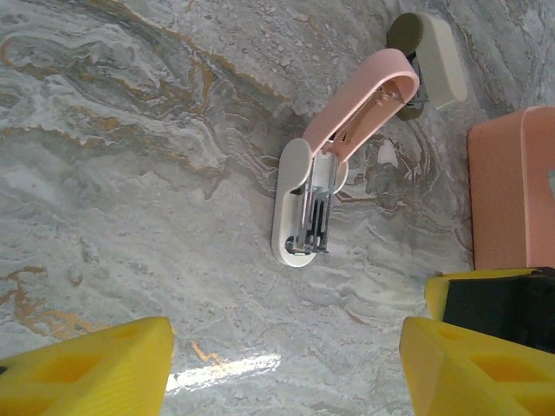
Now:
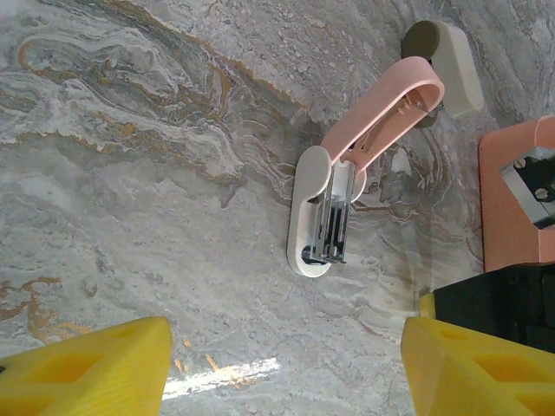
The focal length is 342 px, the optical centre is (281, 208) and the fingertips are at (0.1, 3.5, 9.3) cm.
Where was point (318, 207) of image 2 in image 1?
[301, 199]
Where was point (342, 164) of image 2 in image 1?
[324, 155]
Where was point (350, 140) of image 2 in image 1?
[329, 132]
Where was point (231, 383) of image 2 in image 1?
[217, 369]
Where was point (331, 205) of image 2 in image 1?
[314, 196]
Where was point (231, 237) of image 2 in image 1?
[215, 228]
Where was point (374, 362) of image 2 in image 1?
[361, 350]
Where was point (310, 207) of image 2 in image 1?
[294, 198]
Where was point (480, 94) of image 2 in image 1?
[465, 86]
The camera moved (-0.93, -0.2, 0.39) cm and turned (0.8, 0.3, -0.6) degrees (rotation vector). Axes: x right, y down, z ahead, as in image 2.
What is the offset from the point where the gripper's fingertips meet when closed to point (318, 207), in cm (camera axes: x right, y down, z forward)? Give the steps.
Match in image 1: (301, 199)
Lens distortion: small
With the camera's turn undone = (301, 199) rotated by (-0.8, -0.3, 0.6) degrees = (299, 204)
Parallax in x = 299 - 318 = -19 px
Pixels from centre = 299 - 281 = 18 px
Depth = (focal length · move right - pixels from centre · move ahead) / parallax = (342 · (-0.93) - 18 · 0.39) / (-19) = (-318.06 - 7.02) / (-19) = -325.08 / (-19) = 17.1 cm
Right of the camera = (x - centre x) · depth / focal length = (318 - 281) · 17.1 / 342 = 1.9 cm
Down from the camera = (y - centre y) · depth / focal length = (207 - 208) · 17.1 / 342 = -0.1 cm
Offset = (right, down, depth) - fingertips = (1.9, -0.1, 17.1) - (0.1, 3.5, 9.3) = (1.8, -3.6, 7.8) cm
Would closing now pinch that exact spot? no
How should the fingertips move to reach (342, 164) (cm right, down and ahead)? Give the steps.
Match in image 1: (324, 155)
Lens distortion: small
With the camera's turn undone = (324, 155) rotated by (-0.8, -0.3, 0.6) degrees = (323, 160)
Parallax in x = 323 - 342 = -19 px
Pixels from centre = 323 - 281 = 42 px
Depth = (focal length · move right - pixels from centre · move ahead) / parallax = (342 · (-0.93) - 42 · 0.39) / (-19) = (-318.06 - 16.38) / (-19) = -334.44 / (-19) = 17.6 cm
Right of the camera = (x - centre x) · depth / focal length = (342 - 281) · 17.6 / 342 = 3.1 cm
Down from the camera = (y - centre y) · depth / focal length = (164 - 208) · 17.6 / 342 = -2.3 cm
Offset = (right, down, depth) - fingertips = (3.1, -2.3, 17.6) - (0.1, 3.5, 9.3) = (3.0, -5.8, 8.3) cm
Would closing now pinch that exact spot? no
